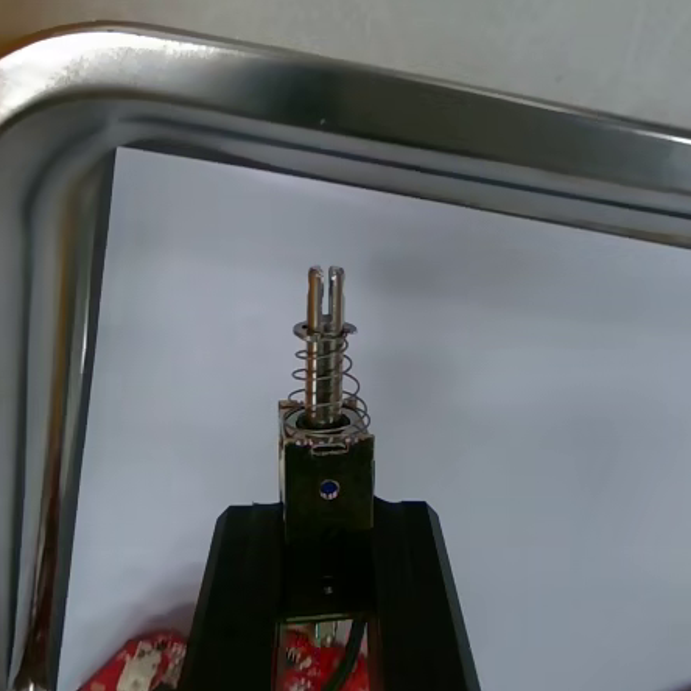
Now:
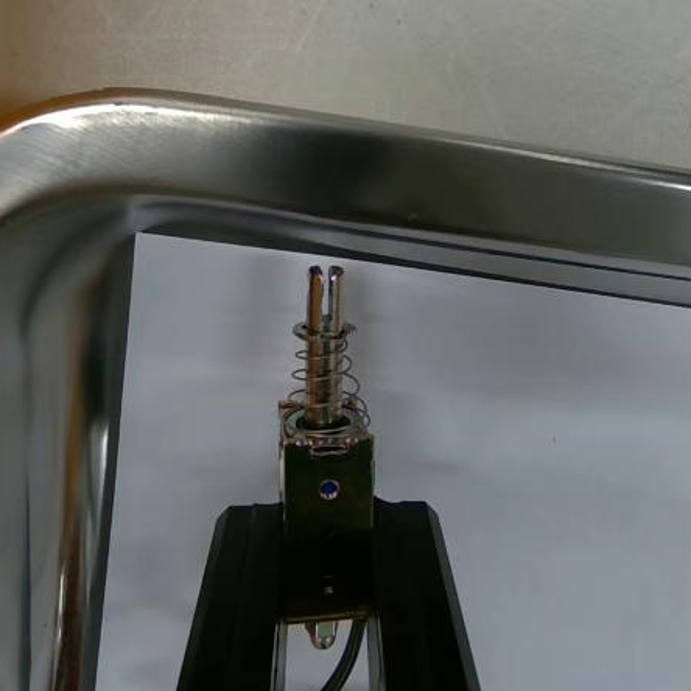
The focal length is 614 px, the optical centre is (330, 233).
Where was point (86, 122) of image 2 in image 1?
[82, 44]
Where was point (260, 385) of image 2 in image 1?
[214, 280]
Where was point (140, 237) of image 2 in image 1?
[119, 153]
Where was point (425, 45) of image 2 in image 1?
[349, 6]
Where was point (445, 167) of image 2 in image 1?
[347, 86]
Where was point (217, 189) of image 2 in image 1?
[178, 97]
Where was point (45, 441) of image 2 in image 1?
[38, 317]
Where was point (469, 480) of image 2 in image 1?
[384, 366]
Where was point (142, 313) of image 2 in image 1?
[119, 216]
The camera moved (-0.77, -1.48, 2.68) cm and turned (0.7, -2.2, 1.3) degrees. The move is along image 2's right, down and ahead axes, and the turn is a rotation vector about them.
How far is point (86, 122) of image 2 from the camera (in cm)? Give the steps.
Match in image 1: (82, 44)
Lens distortion: small
With the camera's turn undone = (82, 44) rotated by (-0.7, 2.2, -1.3) degrees = (106, 60)
Disparity in y = 60 − 122 = -62 px
Pixels from centre = 60 − 233 = -173 px
Depth = (focal length × move down − pixels from centre × move ahead) / disparity = (614 × (-1.48) − (-173) × 2.68) / (-62) = (-908.72 − (-463.64)) / (-62) = -445.08 / (-62) = 7.2 cm
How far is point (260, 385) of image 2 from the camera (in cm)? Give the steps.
Match in image 1: (214, 280)
Lens distortion: small
With the camera's turn undone = (214, 280) rotated by (-0.7, 2.2, -1.3) degrees = (239, 290)
Disparity in y = 290 − 385 = -95 px
Pixels from centre = 290 − 233 = 57 px
Depth = (focal length × move down − pixels from centre × move ahead) / disparity = (614 × (-1.48) − 57 × 2.68) / (-95) = (-908.72 − 152.76) / (-95) = -1061.48 / (-95) = 11.2 cm
